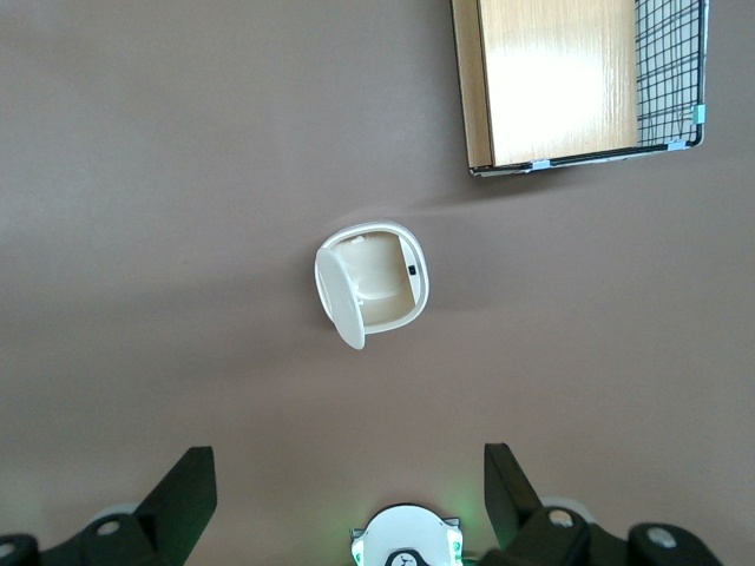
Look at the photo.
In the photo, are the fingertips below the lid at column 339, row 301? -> yes
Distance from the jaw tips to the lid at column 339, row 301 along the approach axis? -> about 394 millimeters
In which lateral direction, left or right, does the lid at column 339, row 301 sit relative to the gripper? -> left
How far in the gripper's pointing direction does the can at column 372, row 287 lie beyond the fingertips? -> about 422 millimeters
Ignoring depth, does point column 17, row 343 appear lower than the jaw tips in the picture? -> no
